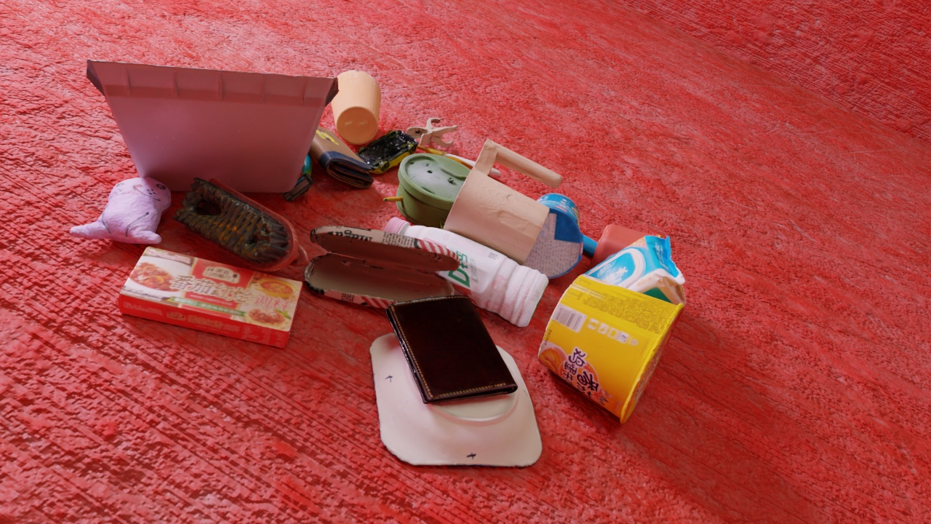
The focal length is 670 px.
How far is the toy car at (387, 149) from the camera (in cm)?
95.9
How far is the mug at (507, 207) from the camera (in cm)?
79.7
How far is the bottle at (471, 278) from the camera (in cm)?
77.5
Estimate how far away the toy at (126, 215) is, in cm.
68.4
